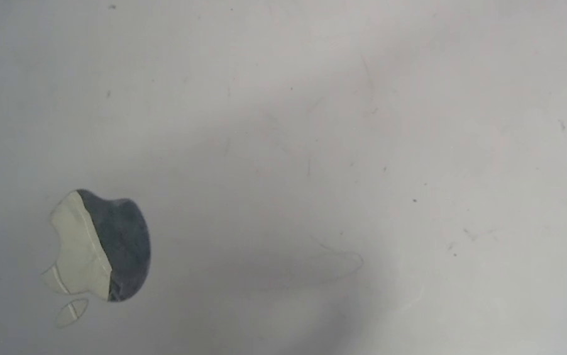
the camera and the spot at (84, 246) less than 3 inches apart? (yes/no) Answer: no
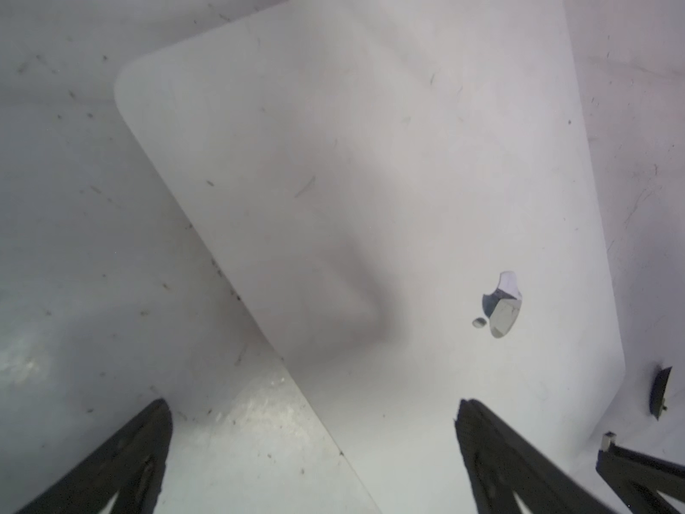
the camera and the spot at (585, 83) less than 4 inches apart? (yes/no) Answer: no
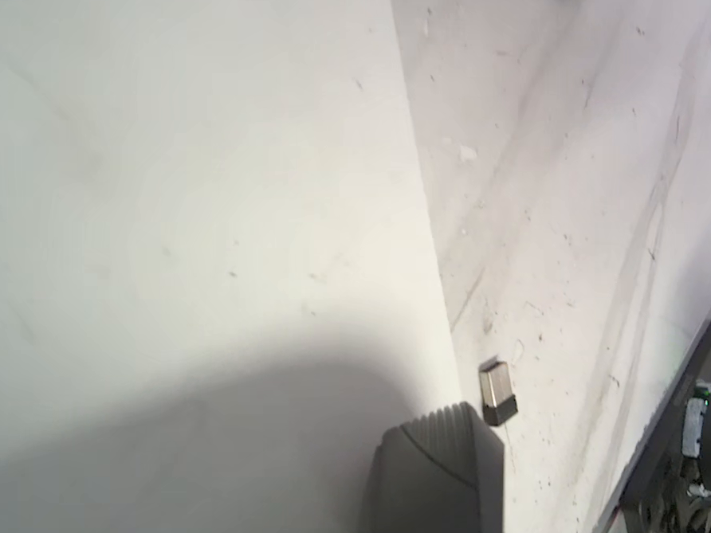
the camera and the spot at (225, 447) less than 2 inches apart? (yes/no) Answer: no
